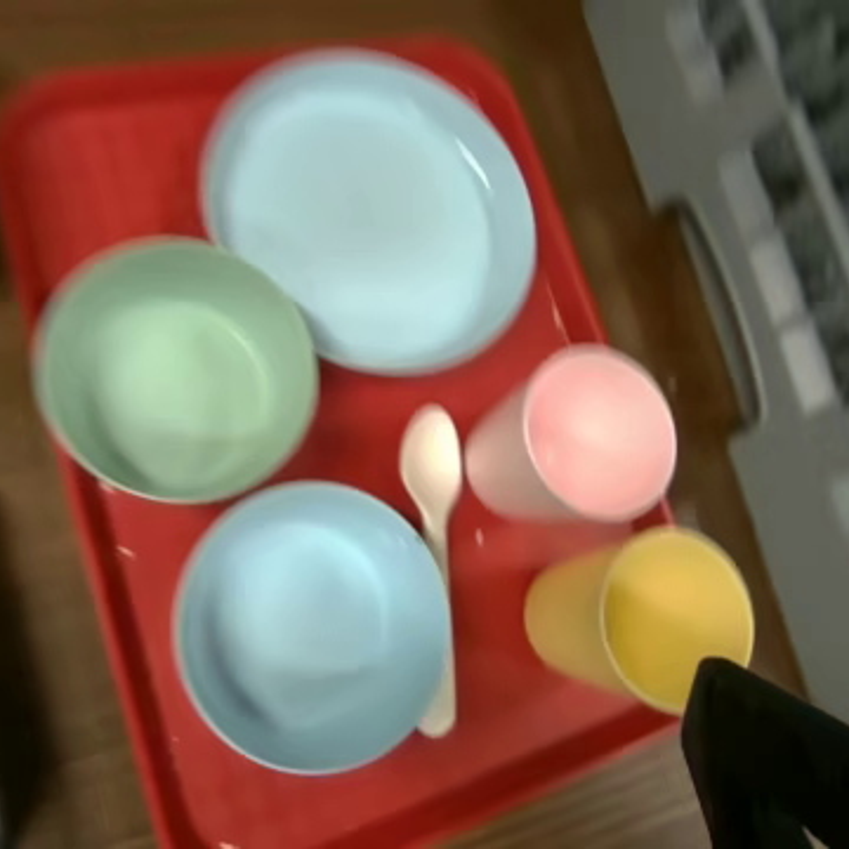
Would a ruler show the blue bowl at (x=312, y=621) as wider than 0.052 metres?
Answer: Yes
